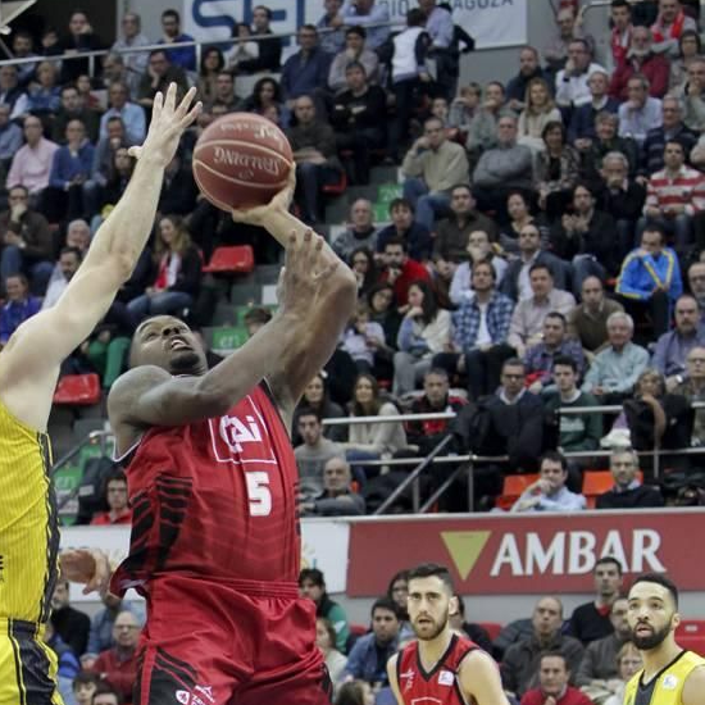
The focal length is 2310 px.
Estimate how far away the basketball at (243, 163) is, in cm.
662.1
